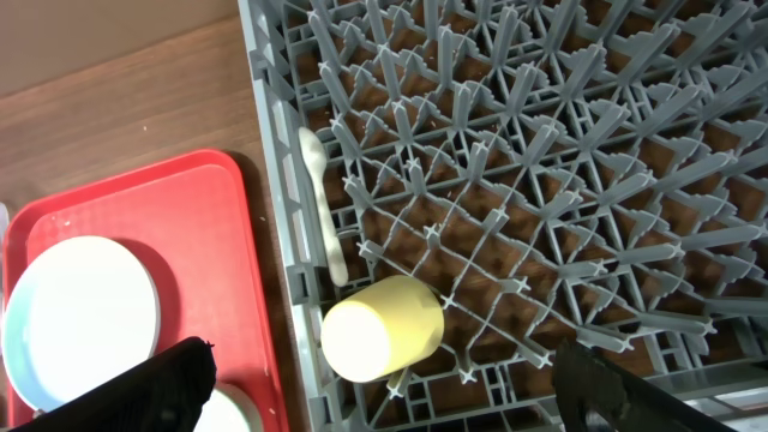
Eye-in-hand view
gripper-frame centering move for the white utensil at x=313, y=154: Left 2.6 inches; down 1.2 inches
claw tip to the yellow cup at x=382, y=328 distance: 7.1 inches
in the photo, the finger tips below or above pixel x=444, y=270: Below
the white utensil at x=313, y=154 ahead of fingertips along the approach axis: 11.5 inches
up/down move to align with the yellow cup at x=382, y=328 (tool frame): Down 4.4 inches
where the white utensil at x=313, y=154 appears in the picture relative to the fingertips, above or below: Above
